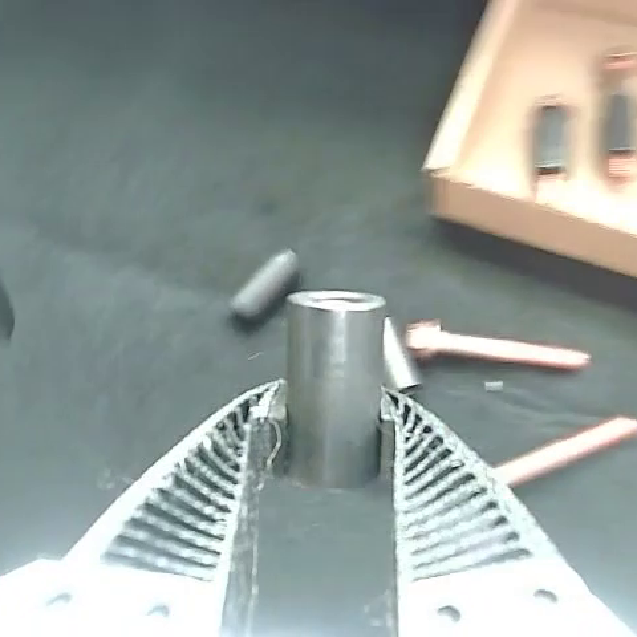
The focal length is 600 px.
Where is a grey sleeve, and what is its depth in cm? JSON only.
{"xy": [335, 356], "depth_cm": 11.5}
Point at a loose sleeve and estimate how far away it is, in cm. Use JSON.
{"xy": [264, 285], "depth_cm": 30.7}
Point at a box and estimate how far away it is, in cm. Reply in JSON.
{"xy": [583, 232], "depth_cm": 27.8}
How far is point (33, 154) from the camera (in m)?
0.395
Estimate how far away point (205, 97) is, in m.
0.388
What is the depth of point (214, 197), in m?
0.357
